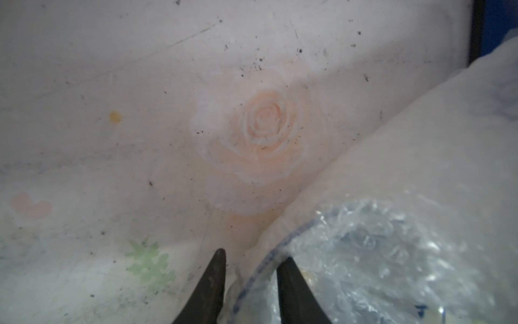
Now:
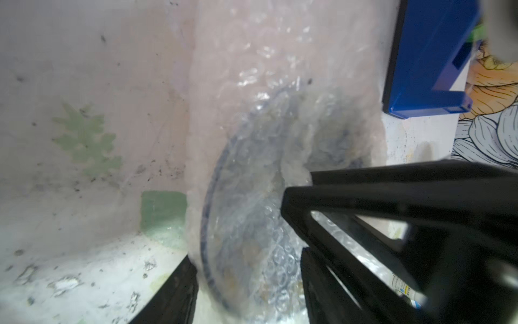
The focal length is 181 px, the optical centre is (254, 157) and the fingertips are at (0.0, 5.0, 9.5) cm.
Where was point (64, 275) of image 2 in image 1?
out of view
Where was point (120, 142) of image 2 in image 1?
[172, 259]
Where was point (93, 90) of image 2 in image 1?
[148, 225]
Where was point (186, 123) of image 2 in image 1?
[225, 225]
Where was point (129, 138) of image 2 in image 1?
[178, 254]
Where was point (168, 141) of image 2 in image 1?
[209, 248]
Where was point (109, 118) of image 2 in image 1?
[162, 242]
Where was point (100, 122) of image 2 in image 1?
[156, 248]
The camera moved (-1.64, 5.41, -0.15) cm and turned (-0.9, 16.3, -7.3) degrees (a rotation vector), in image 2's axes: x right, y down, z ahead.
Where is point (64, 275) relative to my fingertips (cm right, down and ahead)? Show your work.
Match in image 1: out of view, so can't triangulate
Depth ≈ 8.9 cm
Right of the camera ≈ -9.4 cm
Down from the camera ≈ 5.5 cm
From the fingertips = (right, down, depth) − fingertips = (-9.4, 5.5, 8.9) − (0.0, 5.0, 9.5) = (-9.4, 0.5, -0.6) cm
If I closed now, would that point be between the fingertips? no
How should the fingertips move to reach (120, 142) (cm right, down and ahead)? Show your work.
Match in image 1: (172, 259)
Lens distortion: small
Without the rotation = (172, 259) rotated by (0.9, -16.3, 7.3) degrees = (84, 259)
Shift in y = 259 − 142 = 117 px
Pixels from centre = 259 − 157 = 102 px
Depth = (focal length × move down − pixels from centre × move ahead) ÷ shift = (181 × 5.41 − 102 × (-0.15)) ÷ 117 = (979.21 − (-15.3)) ÷ 117 = 994.51 ÷ 117 = 8.5 cm
Right of the camera = (x − centre x) × depth ÷ focal length = (120 − 254) × 8.5 ÷ 181 = -6.3 cm
Down from the camera = (y − centre y) × depth ÷ focal length = (142 − 157) × 8.5 ÷ 181 = -0.7 cm
From the fingertips = (right, down, depth) − fingertips = (-6.3, -0.7, 8.5) − (0.0, 5.0, 9.5) = (-6.3, -5.7, -1.0) cm
If I closed now, would that point be between the fingertips? no
